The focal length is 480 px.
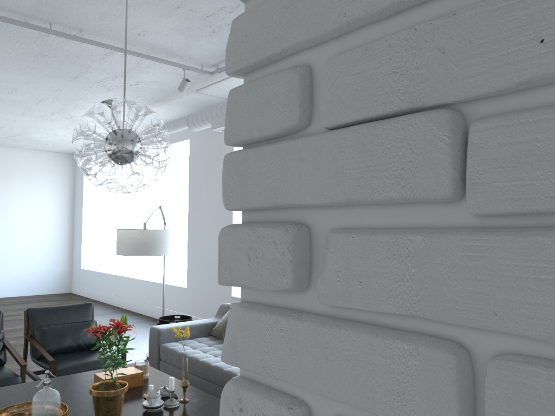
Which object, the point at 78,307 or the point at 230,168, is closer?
the point at 230,168

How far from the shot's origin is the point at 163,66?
17.0 ft

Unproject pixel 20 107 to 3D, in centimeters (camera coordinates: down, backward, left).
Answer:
(-146, -698, 373)

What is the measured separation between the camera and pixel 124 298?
8.93 m

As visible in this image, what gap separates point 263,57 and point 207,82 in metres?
5.46

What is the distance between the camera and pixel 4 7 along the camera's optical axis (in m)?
3.83

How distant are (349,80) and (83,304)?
516 cm

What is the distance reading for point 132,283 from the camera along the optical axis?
8728 mm

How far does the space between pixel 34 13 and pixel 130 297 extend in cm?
585

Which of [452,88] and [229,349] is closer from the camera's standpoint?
[452,88]

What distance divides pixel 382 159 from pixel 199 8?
3870mm

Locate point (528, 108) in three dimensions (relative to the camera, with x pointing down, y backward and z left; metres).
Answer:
(-0.06, -0.29, -0.15)

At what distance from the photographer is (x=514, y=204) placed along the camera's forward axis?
0.28 m

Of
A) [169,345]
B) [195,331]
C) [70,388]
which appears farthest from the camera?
[195,331]

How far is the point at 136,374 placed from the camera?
3.23m

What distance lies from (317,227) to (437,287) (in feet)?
0.43

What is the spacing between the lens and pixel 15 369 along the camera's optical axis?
499 centimetres

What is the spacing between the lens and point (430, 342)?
1.07 ft

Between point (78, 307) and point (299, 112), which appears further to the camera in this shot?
point (78, 307)

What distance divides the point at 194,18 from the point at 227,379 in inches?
115

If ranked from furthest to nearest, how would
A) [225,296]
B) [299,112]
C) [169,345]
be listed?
[225,296] > [169,345] > [299,112]

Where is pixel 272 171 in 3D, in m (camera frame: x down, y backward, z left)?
(-0.03, -0.44, 0.00)

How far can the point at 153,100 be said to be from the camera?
6.53 meters
